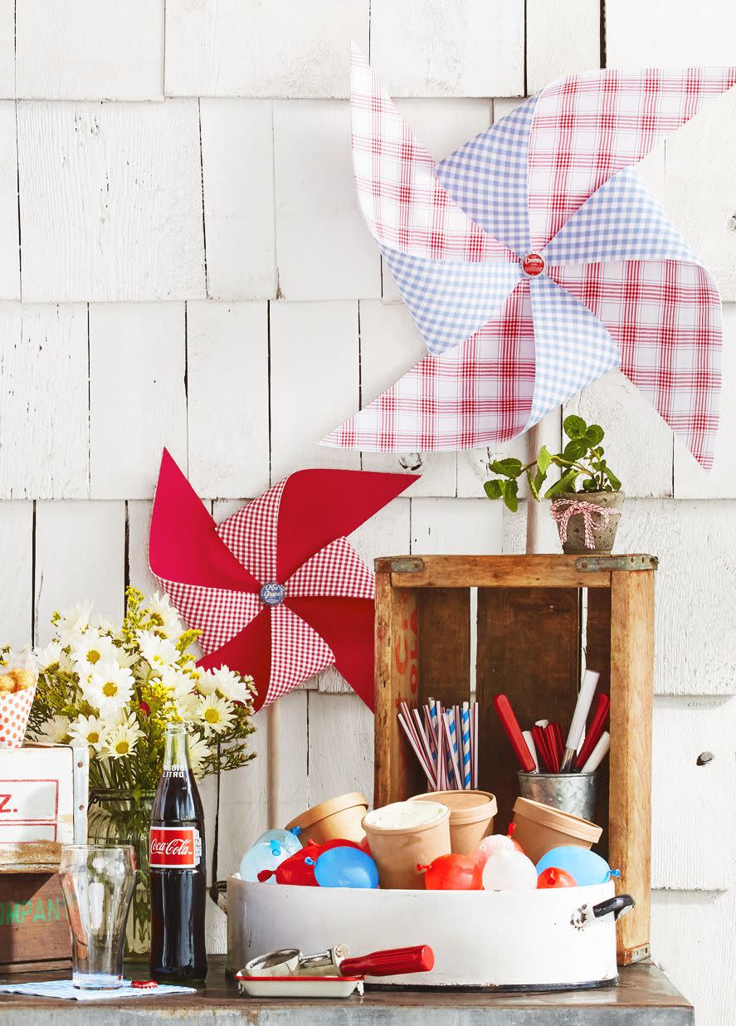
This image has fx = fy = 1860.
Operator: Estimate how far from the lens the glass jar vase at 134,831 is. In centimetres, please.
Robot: 214.1
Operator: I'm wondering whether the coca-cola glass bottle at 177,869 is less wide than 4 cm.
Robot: No.
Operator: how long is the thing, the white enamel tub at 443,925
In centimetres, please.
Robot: 39.8
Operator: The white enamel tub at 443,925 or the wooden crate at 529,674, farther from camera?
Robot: wooden crate
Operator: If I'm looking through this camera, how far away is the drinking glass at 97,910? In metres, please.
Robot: 1.918
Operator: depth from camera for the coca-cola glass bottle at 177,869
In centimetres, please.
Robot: 197.7
